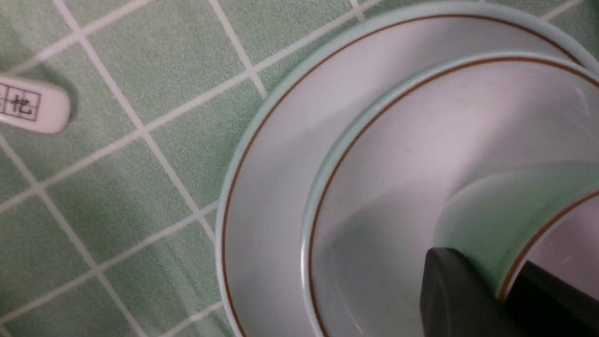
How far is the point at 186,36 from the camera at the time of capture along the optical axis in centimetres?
16.0

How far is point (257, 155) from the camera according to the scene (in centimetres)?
15.6

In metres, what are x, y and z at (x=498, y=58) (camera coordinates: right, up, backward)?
(0.070, 0.039, -0.156)

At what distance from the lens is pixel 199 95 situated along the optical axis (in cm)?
16.6

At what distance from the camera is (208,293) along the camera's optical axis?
0.19 meters

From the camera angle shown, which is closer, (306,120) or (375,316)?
(306,120)

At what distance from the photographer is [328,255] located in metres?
0.17

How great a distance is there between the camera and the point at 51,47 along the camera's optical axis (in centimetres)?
15.4

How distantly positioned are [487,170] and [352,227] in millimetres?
59

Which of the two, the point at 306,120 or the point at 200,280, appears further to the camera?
the point at 200,280

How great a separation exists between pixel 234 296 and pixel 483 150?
0.11 meters

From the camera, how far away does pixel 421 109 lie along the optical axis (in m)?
0.16

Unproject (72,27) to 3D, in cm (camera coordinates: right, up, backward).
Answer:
(-7.9, 4.9, -15.3)

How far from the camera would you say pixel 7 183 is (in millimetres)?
163

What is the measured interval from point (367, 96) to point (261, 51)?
0.142 feet

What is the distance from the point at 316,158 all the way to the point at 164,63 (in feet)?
0.22

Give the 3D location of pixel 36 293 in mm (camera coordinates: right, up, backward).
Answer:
(-106, -50, -175)

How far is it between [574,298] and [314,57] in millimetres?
104

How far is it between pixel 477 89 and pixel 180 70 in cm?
11.0

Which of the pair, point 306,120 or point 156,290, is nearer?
point 306,120

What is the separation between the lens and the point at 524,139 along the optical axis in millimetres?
175
